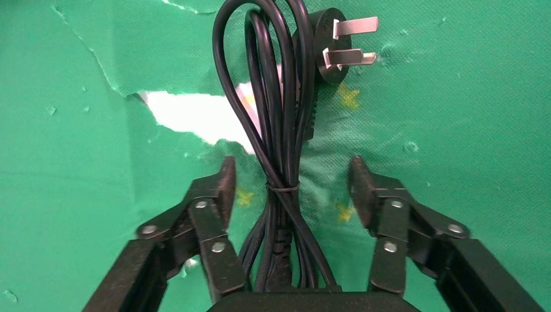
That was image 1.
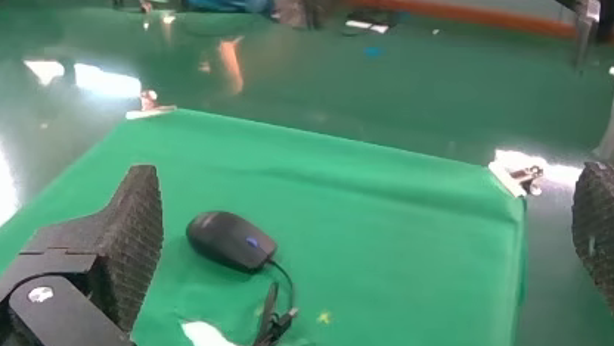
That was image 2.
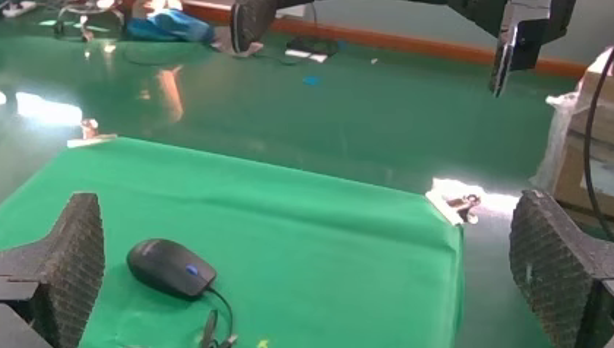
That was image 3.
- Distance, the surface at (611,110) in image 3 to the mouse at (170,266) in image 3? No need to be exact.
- 160 centimetres
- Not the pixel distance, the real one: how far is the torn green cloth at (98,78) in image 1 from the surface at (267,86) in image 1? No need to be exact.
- 14 centimetres
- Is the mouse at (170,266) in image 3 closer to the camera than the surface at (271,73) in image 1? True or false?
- false
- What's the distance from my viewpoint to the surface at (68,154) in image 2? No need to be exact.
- 232 centimetres
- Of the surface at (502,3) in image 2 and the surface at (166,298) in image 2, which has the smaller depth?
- the surface at (166,298) in image 2
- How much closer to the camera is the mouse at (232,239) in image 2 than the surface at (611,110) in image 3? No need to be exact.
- 118 centimetres
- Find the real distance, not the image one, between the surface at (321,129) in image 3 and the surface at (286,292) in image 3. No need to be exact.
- 195 centimetres
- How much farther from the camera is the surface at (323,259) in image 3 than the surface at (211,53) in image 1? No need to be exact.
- 59 centimetres
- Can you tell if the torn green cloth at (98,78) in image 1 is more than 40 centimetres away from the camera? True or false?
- false
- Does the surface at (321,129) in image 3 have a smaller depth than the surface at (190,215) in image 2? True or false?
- false
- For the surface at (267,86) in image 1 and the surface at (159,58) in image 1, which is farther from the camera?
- the surface at (159,58) in image 1
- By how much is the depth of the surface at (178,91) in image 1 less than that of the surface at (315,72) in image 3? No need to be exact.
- 289 centimetres
